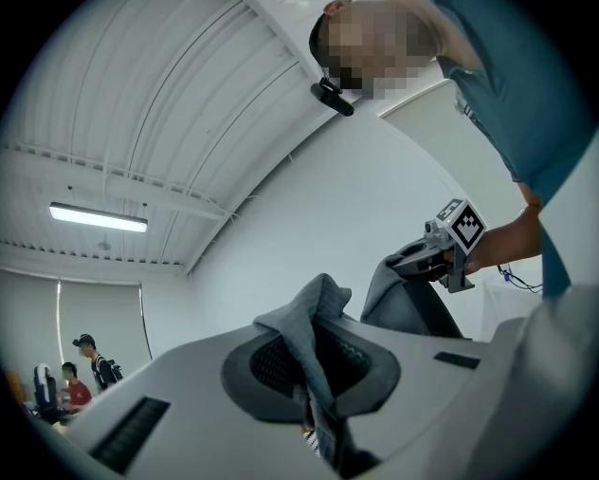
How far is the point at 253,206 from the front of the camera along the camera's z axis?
5.576ft

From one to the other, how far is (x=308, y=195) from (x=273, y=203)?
1.413ft

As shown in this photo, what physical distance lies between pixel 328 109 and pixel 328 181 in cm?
74.4

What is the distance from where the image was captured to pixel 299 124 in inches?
48.55

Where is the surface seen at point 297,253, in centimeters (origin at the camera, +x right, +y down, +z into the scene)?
(-2.2, 12.7, 130.8)

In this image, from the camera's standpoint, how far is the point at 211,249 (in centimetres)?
217.3

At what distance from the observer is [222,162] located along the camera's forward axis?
133.2 centimetres

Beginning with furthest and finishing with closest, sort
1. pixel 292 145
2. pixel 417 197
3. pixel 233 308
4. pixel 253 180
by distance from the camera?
1. pixel 233 308
2. pixel 253 180
3. pixel 292 145
4. pixel 417 197

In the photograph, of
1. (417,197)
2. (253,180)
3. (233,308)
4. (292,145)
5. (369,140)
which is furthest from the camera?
(233,308)

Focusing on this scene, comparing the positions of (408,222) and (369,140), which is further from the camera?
(369,140)

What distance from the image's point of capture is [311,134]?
1378 millimetres

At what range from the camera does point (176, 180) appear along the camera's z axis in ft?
4.012

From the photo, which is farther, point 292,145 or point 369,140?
point 292,145

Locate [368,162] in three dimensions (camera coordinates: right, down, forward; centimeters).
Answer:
(56.6, -64.2, 103.7)

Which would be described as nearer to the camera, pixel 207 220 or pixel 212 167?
pixel 212 167

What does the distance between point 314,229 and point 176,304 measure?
9.407ft

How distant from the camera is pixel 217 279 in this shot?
2015 millimetres

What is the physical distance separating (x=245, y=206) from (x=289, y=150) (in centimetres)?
90.3

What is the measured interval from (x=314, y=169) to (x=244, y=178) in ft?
2.787

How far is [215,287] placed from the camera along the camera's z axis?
6.681ft

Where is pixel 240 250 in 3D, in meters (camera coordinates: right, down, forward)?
(-0.759, 0.139, 1.758)

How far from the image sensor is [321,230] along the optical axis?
120.0 centimetres

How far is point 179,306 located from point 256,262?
2.073 meters
